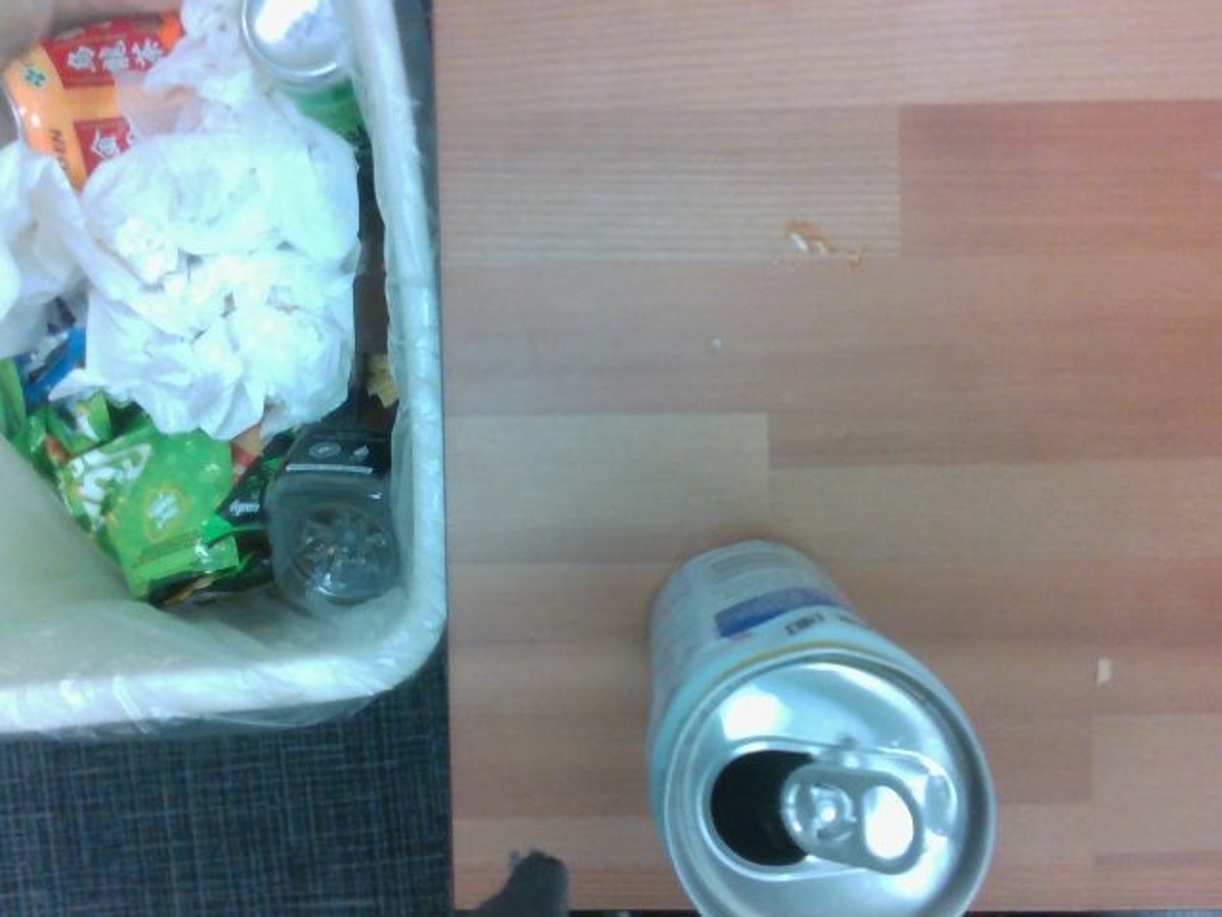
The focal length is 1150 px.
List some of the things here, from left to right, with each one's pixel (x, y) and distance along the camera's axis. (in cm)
green snack wrapper: [12, 402], 51.4 cm
crumpled white tissue: [41, 220], 46.5 cm
white trash bin: [79, 656], 41.6 cm
green snack wrapper: [81, 425], 50.2 cm
green snack wrapper: [88, 482], 50.9 cm
green snack wrapper: [155, 522], 49.4 cm
crumpled white tissue: [216, 255], 50.9 cm
green silver can: [300, 44], 44.6 cm
clear plastic bottle: [331, 528], 47.7 cm
brown crumb: [806, 235], 33.1 cm

